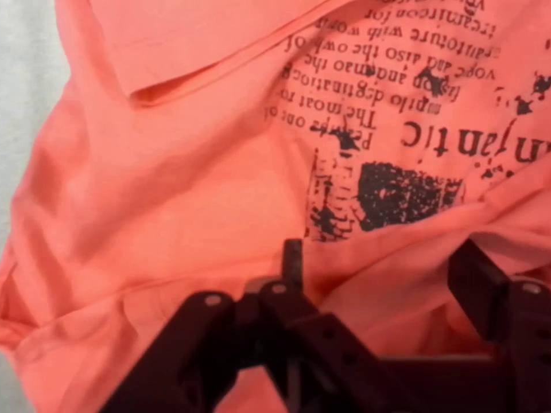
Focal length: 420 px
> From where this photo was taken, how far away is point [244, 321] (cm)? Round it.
12 cm
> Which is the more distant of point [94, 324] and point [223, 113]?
point [94, 324]
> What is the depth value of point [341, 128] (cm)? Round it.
18 cm
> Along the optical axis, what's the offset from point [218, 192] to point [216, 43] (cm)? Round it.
-3 cm
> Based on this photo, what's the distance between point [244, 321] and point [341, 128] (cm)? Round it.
10 cm
